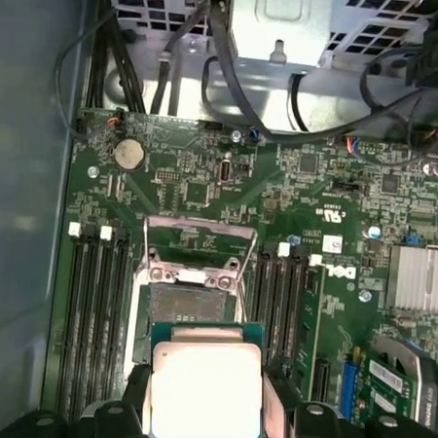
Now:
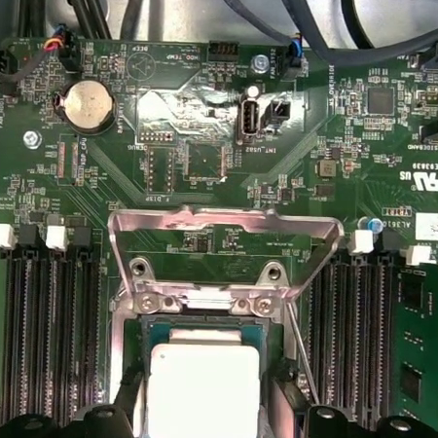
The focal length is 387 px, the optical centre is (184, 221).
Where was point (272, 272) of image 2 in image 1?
[232, 264]
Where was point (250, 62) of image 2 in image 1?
[230, 134]
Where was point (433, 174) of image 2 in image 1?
[336, 212]
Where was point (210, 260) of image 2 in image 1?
[195, 253]
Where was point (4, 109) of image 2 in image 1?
[77, 151]
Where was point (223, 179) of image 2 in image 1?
[207, 205]
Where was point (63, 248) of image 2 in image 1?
[109, 239]
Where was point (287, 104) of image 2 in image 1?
[248, 164]
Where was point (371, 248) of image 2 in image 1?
[288, 253]
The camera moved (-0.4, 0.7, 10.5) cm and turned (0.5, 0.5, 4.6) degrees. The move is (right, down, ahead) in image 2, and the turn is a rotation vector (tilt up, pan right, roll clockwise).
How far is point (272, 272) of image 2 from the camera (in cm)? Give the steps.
In image 1: (232, 264)
Lens distortion: small
Without the rotation = (232, 264) rotated by (-0.5, -0.5, -4.6) degrees = (232, 264)
Parallax in x = 232 - 272 = -40 px
Pixels from centre = 232 - 184 = 48 px
Depth = (focal length · move right - pixels from centre · move ahead) / parallax = (387 · (-0.4) - 48 · 10.5) / (-40) = (-154.8 - 504) / (-40) = -658.8 / (-40) = 16.5 cm
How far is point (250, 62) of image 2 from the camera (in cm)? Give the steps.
In image 1: (230, 134)
Lens distortion: small
Without the rotation = (230, 134) rotated by (-0.5, -0.5, -4.6) degrees = (220, 134)
Parallax in y = 134 - 62 = 72 px
Pixels from centre = 134 - 221 = -87 px
Depth = (focal length · move down - pixels from centre · move ahead) / parallax = (387 · 0.7 - (-87) · 10.5) / 72 = (270.9 - (-913.5)) / 72 = 1184.4 / 72 = 16.5 cm
